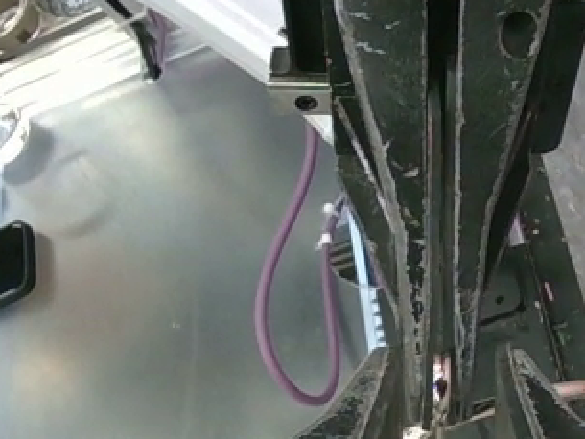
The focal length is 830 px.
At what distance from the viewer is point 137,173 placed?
0.783 m

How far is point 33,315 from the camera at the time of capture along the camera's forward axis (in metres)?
0.762

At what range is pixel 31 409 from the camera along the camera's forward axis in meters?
0.716

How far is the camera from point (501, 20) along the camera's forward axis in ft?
0.514

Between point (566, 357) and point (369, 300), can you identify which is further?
point (369, 300)

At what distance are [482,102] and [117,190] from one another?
0.651 m

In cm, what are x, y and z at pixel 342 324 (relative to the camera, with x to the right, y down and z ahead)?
(3.9, 7.8, 61.5)

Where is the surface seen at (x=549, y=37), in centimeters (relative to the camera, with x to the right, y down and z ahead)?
(6.0, -4.3, 18.7)

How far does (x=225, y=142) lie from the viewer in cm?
75.1

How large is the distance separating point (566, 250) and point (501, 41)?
1.422 ft

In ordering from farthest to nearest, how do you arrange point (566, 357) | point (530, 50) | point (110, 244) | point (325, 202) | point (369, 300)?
point (110, 244), point (325, 202), point (369, 300), point (566, 357), point (530, 50)

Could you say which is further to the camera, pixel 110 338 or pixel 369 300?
pixel 110 338

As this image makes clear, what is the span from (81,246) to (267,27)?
35.7 cm

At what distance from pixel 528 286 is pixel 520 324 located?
0.094ft

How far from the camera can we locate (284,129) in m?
0.727

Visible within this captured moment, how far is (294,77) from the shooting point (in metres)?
0.221

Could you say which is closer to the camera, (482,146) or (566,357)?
(482,146)

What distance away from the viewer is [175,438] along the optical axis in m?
0.639

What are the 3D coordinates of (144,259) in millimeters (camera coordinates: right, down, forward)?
(-119, 35, 732)

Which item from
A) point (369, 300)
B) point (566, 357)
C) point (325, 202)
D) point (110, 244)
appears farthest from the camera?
point (110, 244)

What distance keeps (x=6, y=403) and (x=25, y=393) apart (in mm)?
19

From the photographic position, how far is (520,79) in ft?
0.523

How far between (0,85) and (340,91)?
0.795 m
